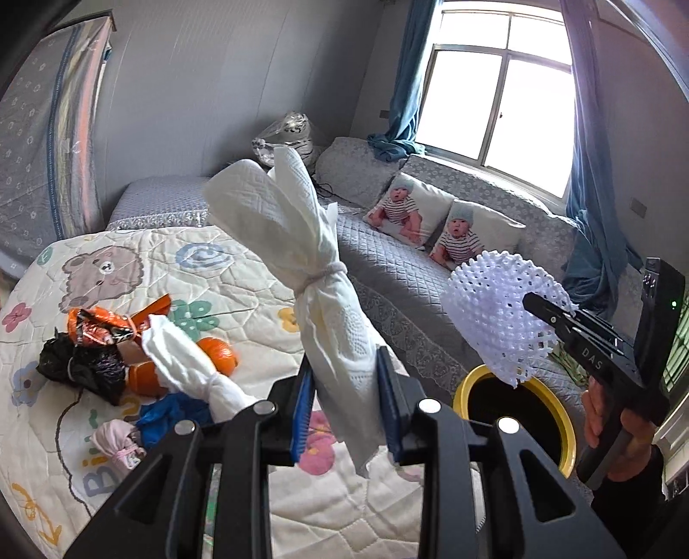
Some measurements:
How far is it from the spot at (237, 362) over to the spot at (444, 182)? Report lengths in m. 1.479
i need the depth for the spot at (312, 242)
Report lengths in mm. 116
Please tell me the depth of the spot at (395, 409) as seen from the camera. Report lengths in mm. 79
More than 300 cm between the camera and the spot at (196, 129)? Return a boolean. False
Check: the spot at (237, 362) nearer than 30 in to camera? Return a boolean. True
